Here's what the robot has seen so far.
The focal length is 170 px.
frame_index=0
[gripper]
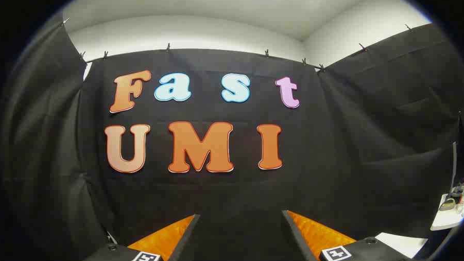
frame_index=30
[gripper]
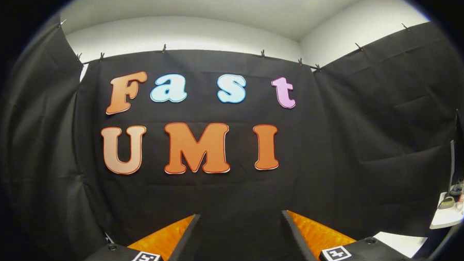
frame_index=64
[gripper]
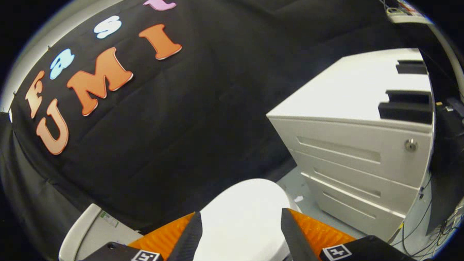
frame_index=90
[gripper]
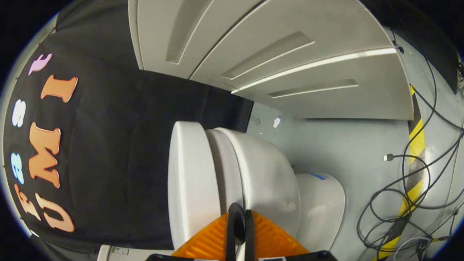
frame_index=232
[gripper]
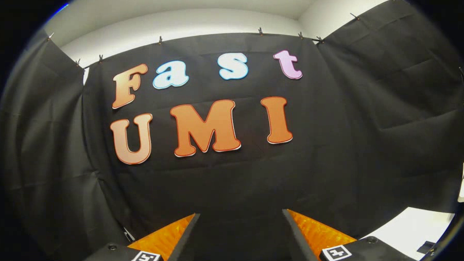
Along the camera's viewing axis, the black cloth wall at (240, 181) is 0.896 m out.
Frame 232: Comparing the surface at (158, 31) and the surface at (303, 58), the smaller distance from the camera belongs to the surface at (303, 58).
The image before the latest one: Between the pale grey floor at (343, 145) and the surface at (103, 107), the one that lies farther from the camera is the surface at (103, 107).
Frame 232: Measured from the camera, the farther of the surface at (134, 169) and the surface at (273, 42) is the surface at (273, 42).
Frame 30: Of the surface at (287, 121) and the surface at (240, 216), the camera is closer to the surface at (240, 216).
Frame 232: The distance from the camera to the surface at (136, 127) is 0.947 m.
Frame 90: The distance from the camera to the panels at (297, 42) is 0.157 m.
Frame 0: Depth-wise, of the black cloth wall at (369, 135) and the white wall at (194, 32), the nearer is the black cloth wall.
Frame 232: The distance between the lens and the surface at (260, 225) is 0.850 m.
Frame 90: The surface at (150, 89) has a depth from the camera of 0.803 m.
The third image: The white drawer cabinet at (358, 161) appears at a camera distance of 0.245 m.
